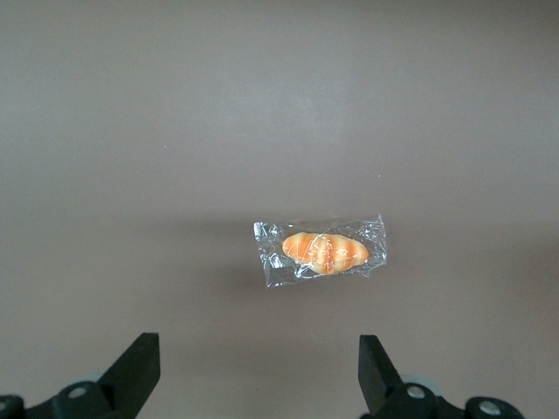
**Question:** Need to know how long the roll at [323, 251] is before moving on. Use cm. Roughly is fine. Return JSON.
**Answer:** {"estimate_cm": 13}

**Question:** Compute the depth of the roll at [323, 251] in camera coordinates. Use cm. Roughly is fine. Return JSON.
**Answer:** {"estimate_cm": 51}

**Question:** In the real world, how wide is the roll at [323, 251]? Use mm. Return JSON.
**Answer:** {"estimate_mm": 62}

